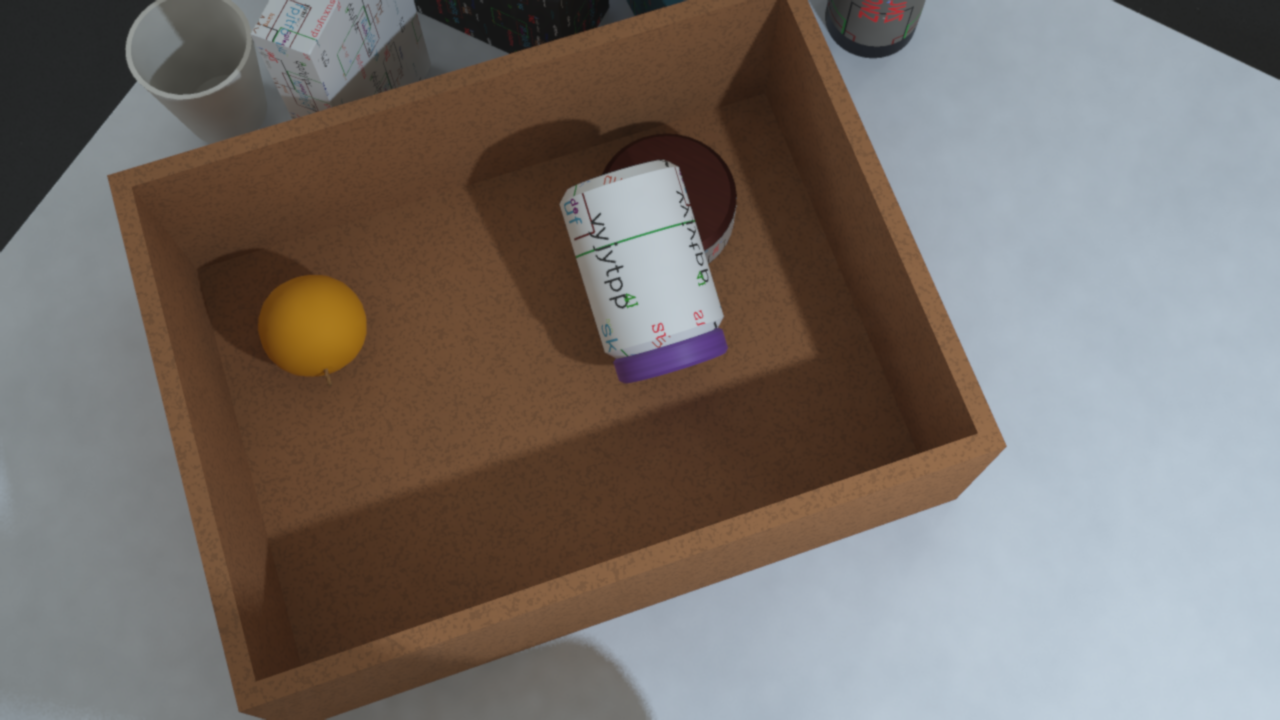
Ranking the cup at column 198, row 63 and the box at column 339, row 50 by distance from the camera, which comes out farther? Tell me briefly.
Answer:
The cup sits farther back.
Ranking the point at column 792, row 528 and the point at column 343, row 466 by distance from the camera, which comes out farther? Tell me briefly.
Answer:
The point at column 343, row 466 sits farther back.
Report the point-to-point distance between the box at column 339, row 50 and the jar at column 645, row 270. Roughly is fine. Tell me briefly.
Answer:
They're about 21 cm apart.
the camera and the jar at column 645, row 270 less than 36 cm apart? (yes/no)
Answer:
no
How far away from the viewer does the point at column 559, row 65 sit? Roughly is fine. Tell me briefly.
Answer:
Roughly 78 cm.
In three-dimensional space, how far apart are the cup at column 198, row 63 and the point at column 792, row 528? Roughly is fine. Tell me briefly.
Answer:
approx 49 cm
Checking: how far is the point at column 650, row 289 from my camera right now? Roughly is fine. Tell me briefly.
Answer:
75 cm from the camera.
